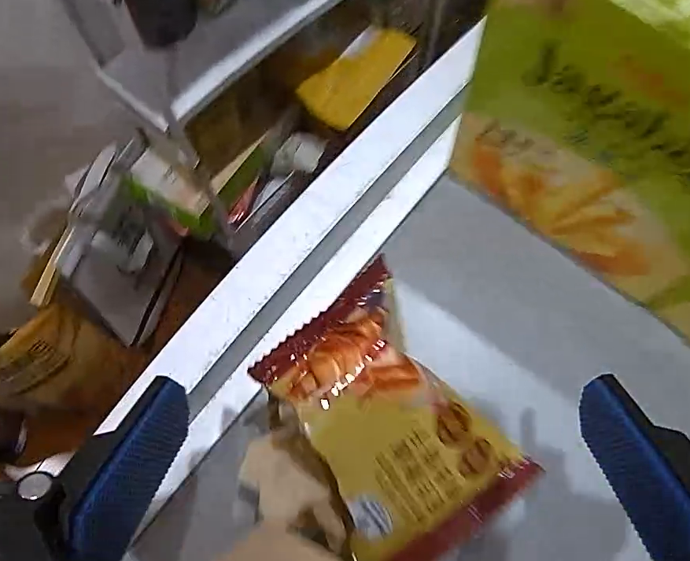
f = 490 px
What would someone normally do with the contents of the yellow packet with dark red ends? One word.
Eat

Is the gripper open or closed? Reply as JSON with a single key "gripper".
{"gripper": "open"}

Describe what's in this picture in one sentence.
Two blue-padded gripper fingers are spread on either side of a yellow and dark red snack packet on a grey-white shelf, with a green and yellow box at the upper right and a clutter of other items beyond the shelf's white edge.

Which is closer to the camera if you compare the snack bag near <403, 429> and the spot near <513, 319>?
snack bag

